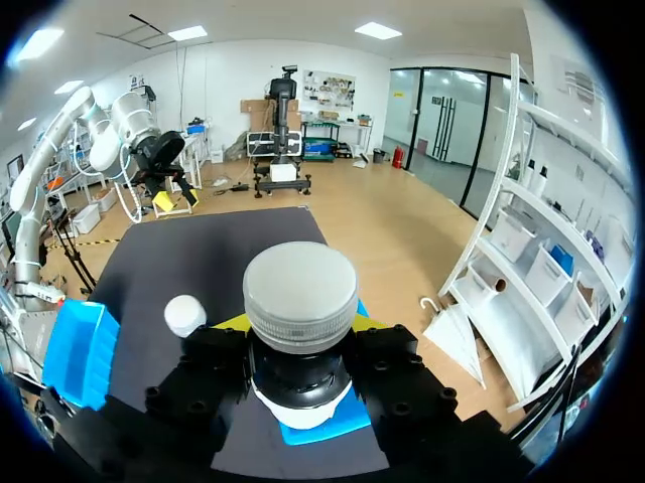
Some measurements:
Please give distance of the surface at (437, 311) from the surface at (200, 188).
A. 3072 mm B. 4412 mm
A.
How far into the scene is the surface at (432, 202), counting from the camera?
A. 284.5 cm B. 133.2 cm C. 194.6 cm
A.
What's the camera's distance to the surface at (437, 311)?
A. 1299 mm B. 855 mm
A.
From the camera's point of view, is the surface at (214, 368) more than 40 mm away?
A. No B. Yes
B.
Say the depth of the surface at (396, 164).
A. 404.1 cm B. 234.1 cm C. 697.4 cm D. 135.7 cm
A.
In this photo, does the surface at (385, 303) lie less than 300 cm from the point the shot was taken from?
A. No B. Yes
B.
